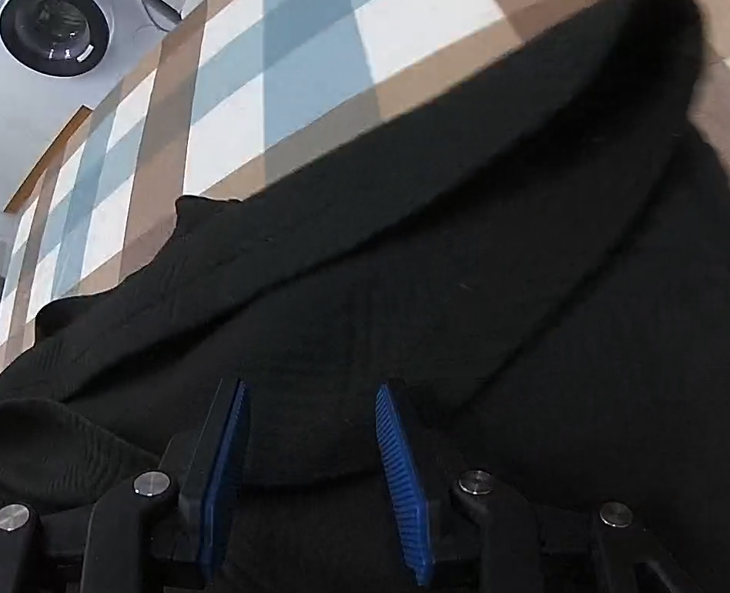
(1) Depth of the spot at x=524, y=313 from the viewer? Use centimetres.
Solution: 11.3
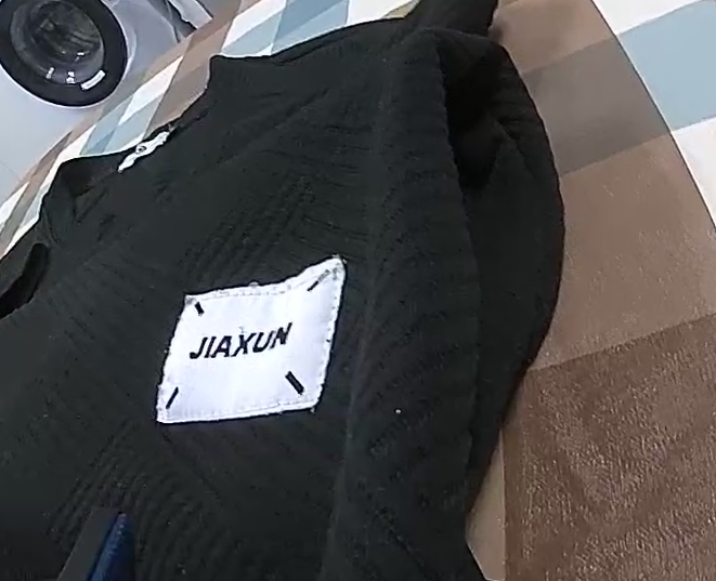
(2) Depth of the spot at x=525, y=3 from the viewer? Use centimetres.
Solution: 26.4
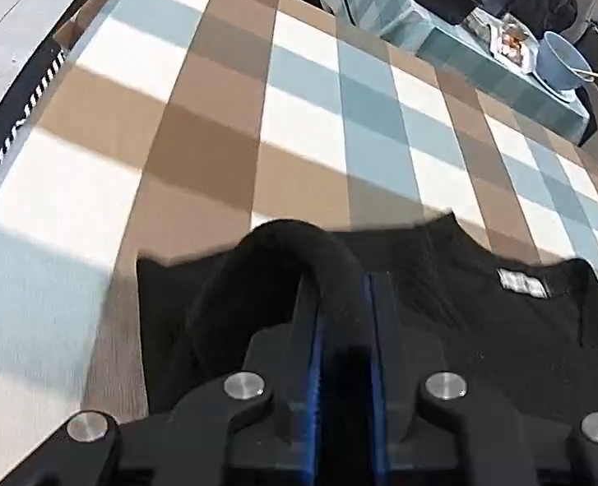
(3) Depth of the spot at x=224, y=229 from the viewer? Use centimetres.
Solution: 26.8
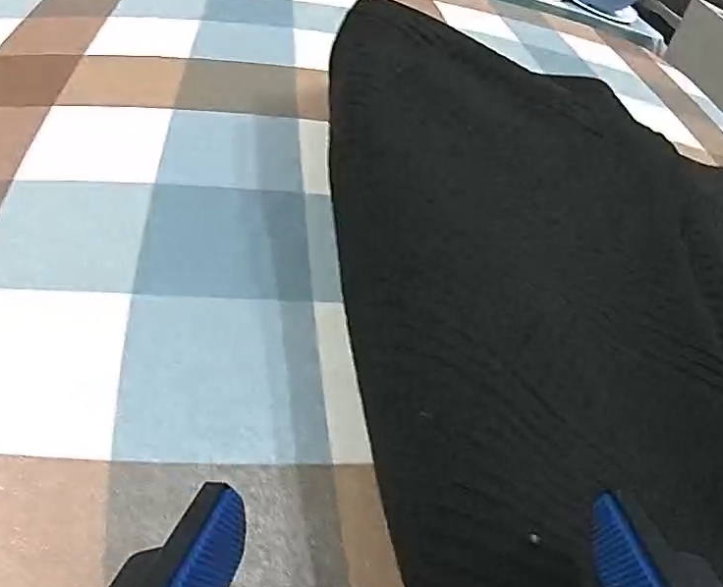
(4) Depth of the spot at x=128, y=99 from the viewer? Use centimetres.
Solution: 27.7
